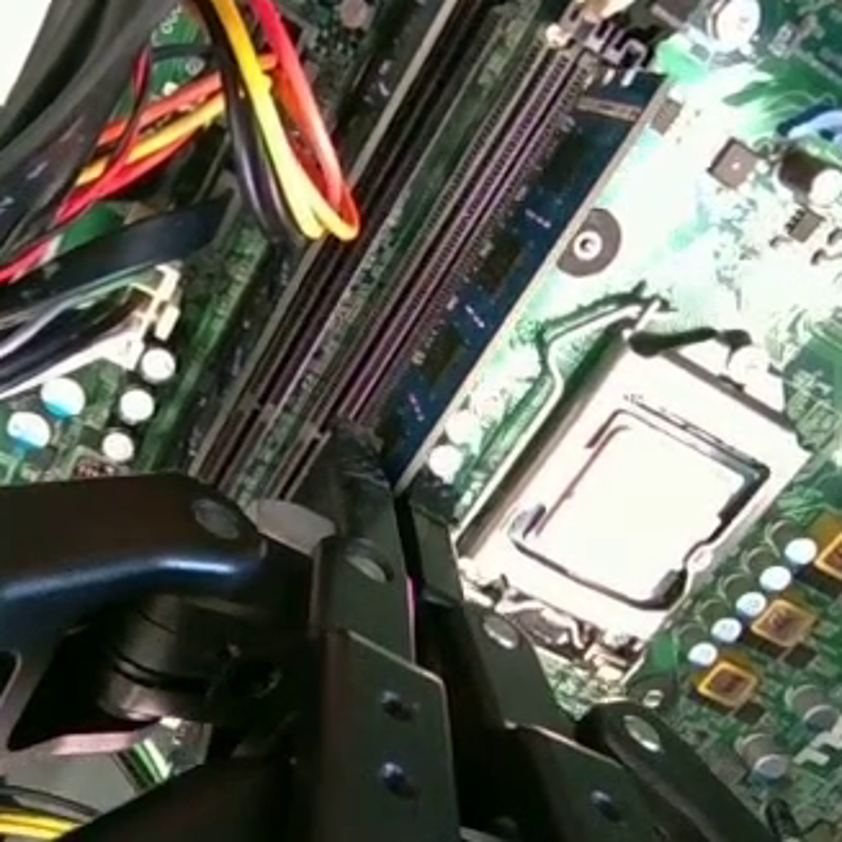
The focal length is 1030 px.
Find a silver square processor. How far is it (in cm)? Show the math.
Location: (655, 462)
Edges: (545, 605), (726, 374)
Span in the image = √((726 − 545)² + (605 − 374)²) = 293 px
Physical span ≈ 5.6 cm
Distance from the camera = focal length × physical span / span in the image = 1030 × 5.6 / 293 = 19.7 cm
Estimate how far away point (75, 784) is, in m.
0.233
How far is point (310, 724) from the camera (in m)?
0.090
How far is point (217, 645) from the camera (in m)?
0.111
